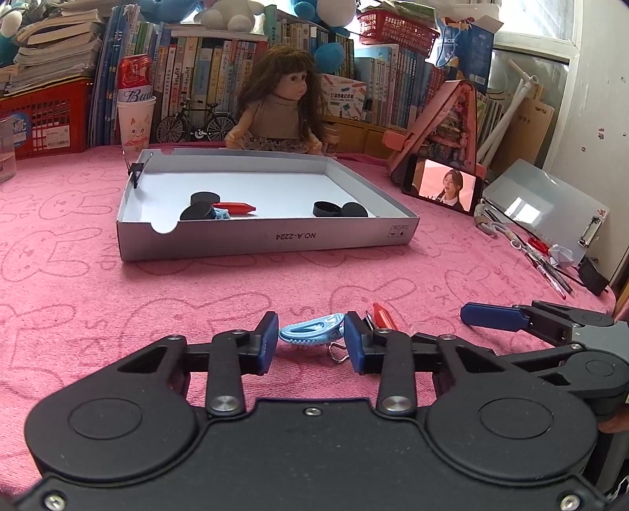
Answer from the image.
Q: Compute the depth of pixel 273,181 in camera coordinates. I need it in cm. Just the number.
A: 41.3
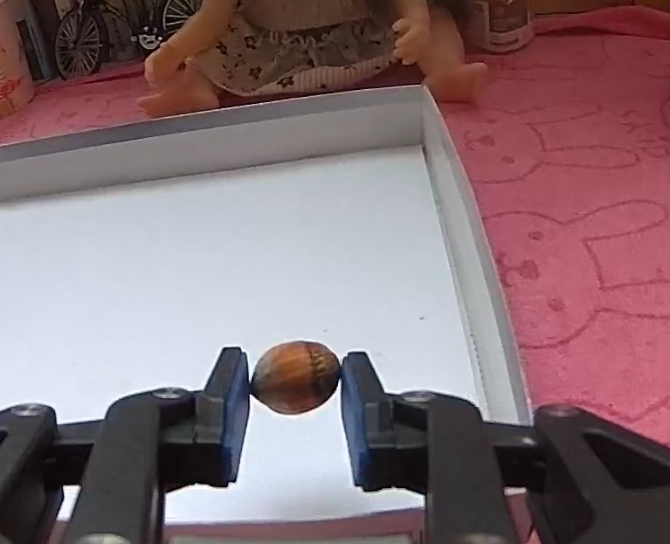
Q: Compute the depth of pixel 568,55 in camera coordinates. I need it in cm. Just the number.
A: 40.3
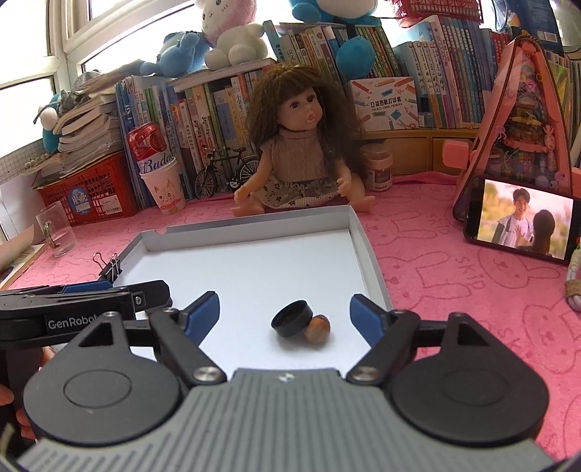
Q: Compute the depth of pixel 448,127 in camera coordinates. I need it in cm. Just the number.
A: 42.0
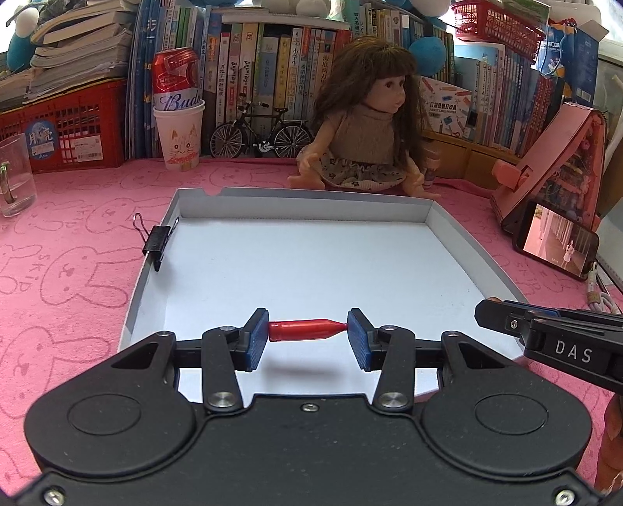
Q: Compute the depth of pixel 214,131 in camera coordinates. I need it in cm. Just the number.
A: 44.0
